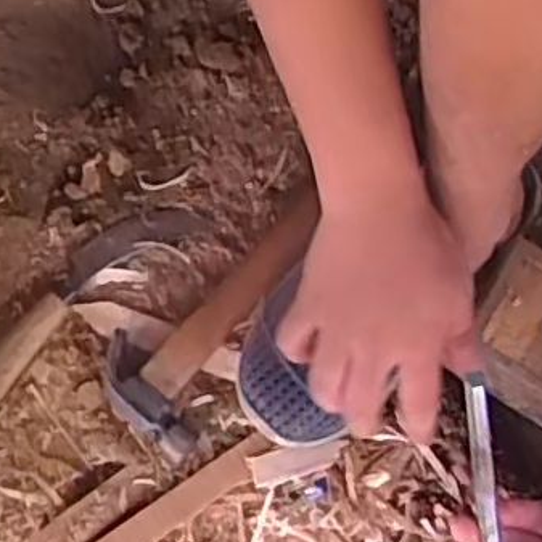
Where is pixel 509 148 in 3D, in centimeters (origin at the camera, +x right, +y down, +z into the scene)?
(12.2, -6.3, 47.7)

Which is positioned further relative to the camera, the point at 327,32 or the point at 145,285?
the point at 145,285

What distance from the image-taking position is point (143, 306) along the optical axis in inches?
26.63

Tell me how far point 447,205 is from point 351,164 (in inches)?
3.28

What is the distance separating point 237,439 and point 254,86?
10.41 inches

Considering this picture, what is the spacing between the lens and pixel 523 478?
621mm

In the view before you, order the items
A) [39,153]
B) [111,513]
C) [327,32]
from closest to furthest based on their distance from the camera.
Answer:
[327,32], [111,513], [39,153]

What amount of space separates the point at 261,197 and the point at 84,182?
5.30 inches

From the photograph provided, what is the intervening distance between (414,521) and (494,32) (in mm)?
362

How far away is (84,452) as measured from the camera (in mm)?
657

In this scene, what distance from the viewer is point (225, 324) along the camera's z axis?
2.146 feet

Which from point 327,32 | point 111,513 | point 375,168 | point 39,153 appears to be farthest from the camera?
point 39,153

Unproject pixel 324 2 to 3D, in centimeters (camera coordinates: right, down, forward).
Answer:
(2.4, -12.2, 42.3)

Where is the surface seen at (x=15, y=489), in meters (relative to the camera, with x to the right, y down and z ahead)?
(-0.176, 0.150, 0.641)

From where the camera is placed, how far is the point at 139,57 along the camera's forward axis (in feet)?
2.44

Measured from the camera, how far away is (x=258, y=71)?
2.323 feet

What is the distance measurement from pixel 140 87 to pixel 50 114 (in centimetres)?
7.4

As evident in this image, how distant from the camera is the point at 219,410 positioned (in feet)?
2.15

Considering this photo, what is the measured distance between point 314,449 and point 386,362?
0.427 ft

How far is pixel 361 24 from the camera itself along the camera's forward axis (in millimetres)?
430

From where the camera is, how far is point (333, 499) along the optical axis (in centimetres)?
62.2

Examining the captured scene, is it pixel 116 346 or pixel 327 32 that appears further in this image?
pixel 116 346
